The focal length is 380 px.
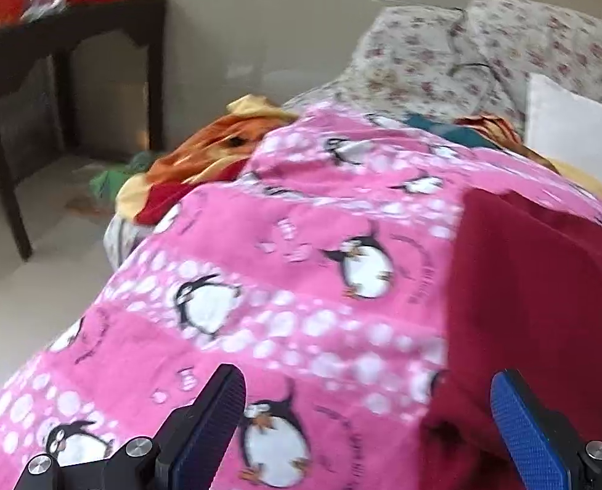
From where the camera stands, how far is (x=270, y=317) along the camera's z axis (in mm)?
247

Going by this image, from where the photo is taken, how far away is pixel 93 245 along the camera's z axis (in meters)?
1.212

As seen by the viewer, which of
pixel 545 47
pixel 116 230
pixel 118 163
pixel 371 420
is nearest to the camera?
pixel 371 420

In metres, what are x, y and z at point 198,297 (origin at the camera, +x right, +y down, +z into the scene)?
(-0.076, 0.036, 0.268)

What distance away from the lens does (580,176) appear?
21.17 inches

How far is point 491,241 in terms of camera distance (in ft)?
0.671

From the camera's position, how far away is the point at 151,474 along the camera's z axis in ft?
0.223

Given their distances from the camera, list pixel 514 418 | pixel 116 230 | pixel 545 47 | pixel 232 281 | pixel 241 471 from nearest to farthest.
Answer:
pixel 514 418
pixel 241 471
pixel 232 281
pixel 116 230
pixel 545 47

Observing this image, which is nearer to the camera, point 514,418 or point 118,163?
point 514,418

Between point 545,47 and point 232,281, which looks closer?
point 232,281

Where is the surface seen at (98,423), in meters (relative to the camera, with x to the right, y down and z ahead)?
(-0.122, 0.097, 0.180)

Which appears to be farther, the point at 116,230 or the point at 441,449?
the point at 116,230

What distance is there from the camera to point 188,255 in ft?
0.972

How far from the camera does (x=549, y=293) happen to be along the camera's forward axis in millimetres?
191

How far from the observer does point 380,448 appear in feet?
0.550

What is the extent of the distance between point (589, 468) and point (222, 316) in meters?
0.234

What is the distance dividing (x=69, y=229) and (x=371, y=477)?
149.0 centimetres

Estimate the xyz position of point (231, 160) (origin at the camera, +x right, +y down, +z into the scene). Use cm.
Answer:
(-8.8, -10.5, 45.9)

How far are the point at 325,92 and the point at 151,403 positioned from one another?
85.2cm

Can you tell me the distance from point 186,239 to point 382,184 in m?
0.194

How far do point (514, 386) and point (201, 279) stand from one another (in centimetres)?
23.3

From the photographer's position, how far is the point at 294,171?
1.345 ft

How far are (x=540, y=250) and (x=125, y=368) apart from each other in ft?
0.900
